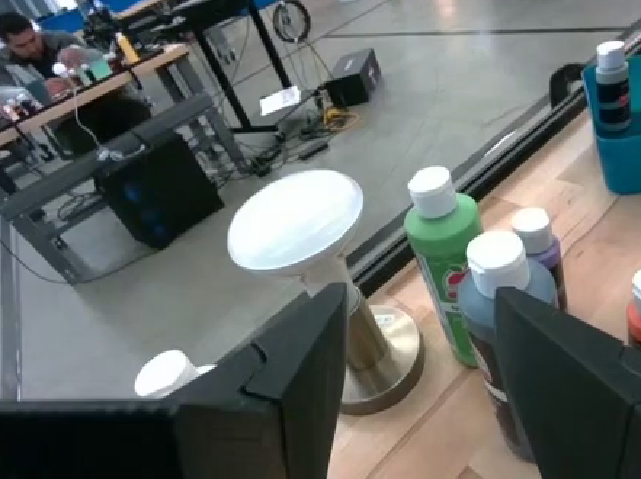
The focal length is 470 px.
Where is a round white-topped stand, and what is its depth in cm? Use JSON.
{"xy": [292, 227], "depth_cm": 29.5}
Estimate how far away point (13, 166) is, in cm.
248.3
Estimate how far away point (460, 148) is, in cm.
237.3
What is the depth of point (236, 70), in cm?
436.2
